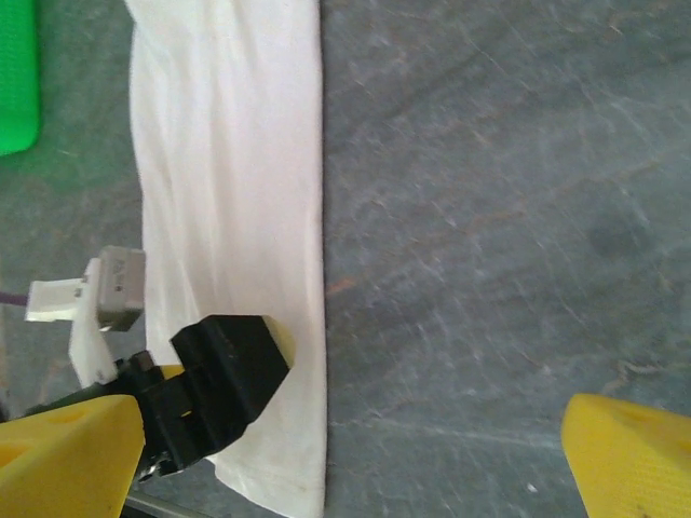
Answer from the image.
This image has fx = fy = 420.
deeper object, the spot at 471,372 vs the spot at 126,481 ... The spot at 471,372
the spot at 500,473 distance from lens ... 8.9 inches
the spot at 81,329 camera range ... 8.9 inches
the spot at 267,30 depth ... 11.6 inches
the spot at 22,23 camera depth ... 18.6 inches
the spot at 243,275 z-depth ... 12.7 inches
